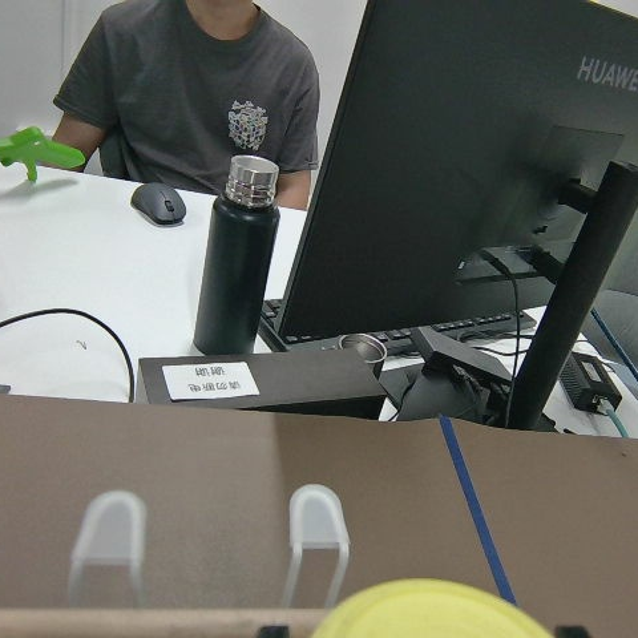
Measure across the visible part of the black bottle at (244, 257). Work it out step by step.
True size: about 6.6 cm
Endpoints: (206, 251), (269, 261)
Size in the image = sqrt((269 - 206)^2 + (261 - 251)^2) = 64 px
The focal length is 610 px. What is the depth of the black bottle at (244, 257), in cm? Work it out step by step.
Distance = focal length * true size / size in the image = 610 * 6.6 / 64 = 62.9 cm
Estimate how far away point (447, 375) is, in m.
0.712
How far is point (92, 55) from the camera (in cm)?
117.0
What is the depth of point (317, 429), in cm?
49.0
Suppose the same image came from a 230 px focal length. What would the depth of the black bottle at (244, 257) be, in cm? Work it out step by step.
Distance = focal length * true size / size in the image = 230 * 6.6 / 64 = 23.7 cm
